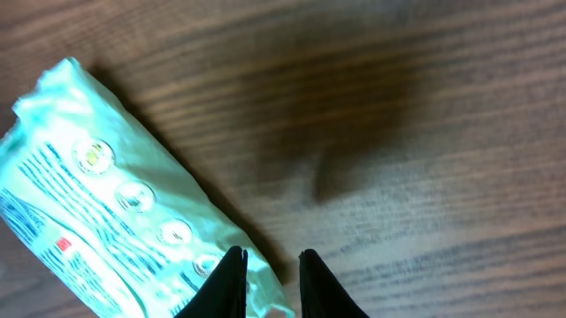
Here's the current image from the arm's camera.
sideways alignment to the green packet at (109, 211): Left by 6.0 cm
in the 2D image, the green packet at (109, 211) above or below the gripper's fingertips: Above
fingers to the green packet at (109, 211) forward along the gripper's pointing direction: 1.1 cm
